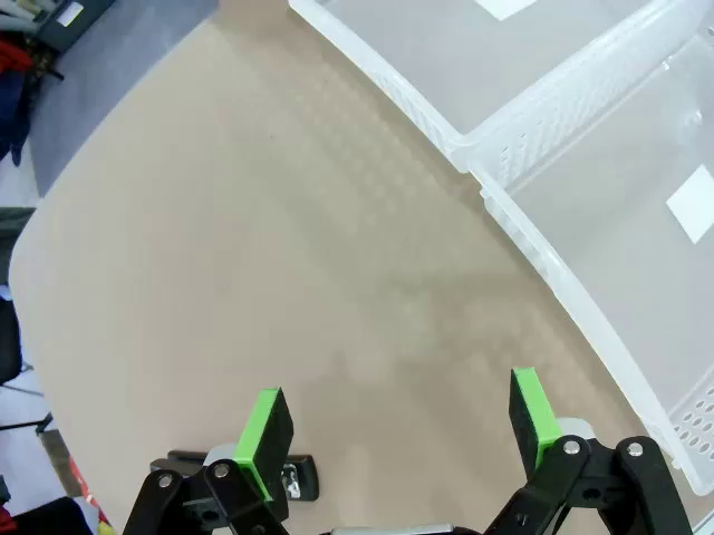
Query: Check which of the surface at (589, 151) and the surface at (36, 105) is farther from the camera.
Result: the surface at (36, 105)
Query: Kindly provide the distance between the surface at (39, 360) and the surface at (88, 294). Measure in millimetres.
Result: 117 millimetres
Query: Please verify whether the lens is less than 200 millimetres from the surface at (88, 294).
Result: no
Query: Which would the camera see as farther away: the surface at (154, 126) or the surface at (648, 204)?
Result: the surface at (154, 126)
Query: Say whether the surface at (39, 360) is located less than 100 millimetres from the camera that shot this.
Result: no
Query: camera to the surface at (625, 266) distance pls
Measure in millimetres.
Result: 215 millimetres
